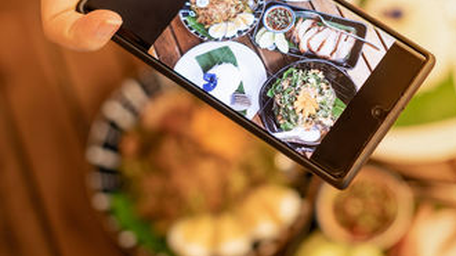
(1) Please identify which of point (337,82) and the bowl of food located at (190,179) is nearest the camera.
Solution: point (337,82)
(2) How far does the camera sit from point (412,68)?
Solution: 52.0 cm
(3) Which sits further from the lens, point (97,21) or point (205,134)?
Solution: point (205,134)
